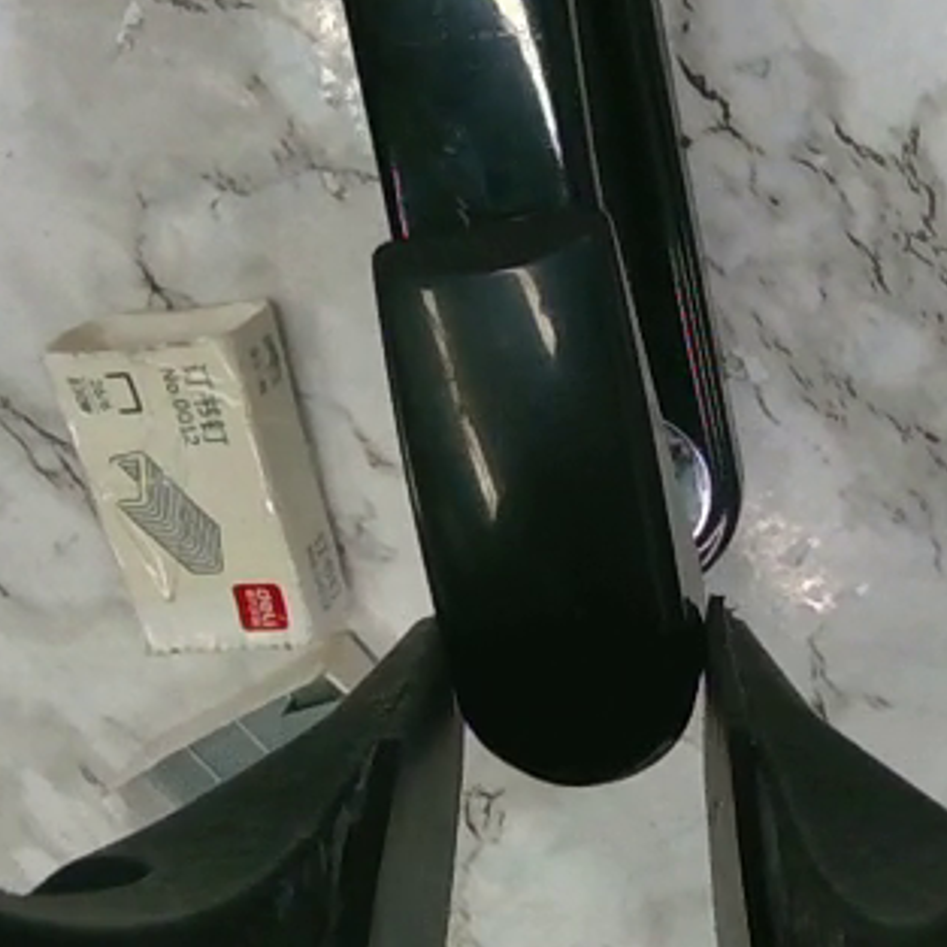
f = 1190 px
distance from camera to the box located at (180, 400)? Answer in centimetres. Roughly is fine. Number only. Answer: 18
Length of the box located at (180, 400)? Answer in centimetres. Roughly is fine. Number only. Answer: 5
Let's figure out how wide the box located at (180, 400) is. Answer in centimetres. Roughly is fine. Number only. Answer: 3
